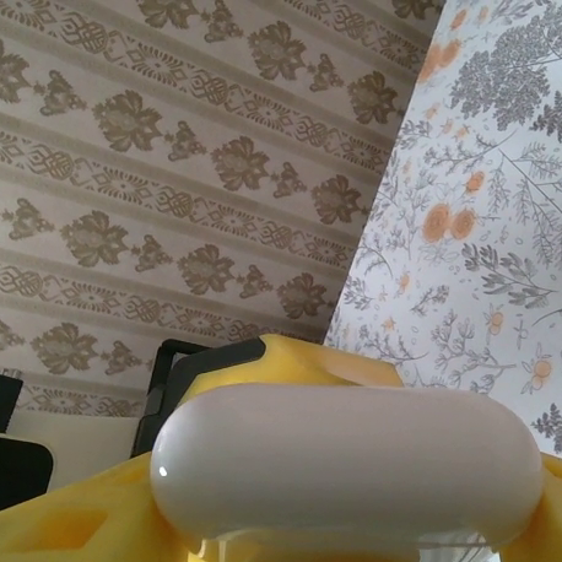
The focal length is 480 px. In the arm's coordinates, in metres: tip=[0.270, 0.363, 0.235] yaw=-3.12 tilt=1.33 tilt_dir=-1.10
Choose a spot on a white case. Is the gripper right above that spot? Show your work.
White case: pixel (346, 473)
Spot straight below the gripper: right of the image
Gap right in the image ≈ 0.027 m, ignoring height (the point only appears left of the landing spot because of the viewpoint)
Gap up in the image ≈ -0.009 m
Image right, in the arm's axes = (cos(yaw), sin(yaw)) = (cos(-3.12), sin(-3.12)) = (-1.000, -0.022)
Image up, in the arm's axes = (-sin(yaw), cos(yaw)) = (0.022, -1.000)
Move = gap right · image right + gap up · image up = 0.027 · (-1.000, -0.022) + (-0.009) · (0.022, -1.000) = (-0.027, 0.008) m
New position = tip + move = (0.270, 0.363) + (-0.027, 0.008) = (0.243, 0.371) m
Distance to move = √((-0.027)² + 0.008²) = 0.028 m
Lined up (within 0.02 m)? 0.028 ≥ 0.02, so no
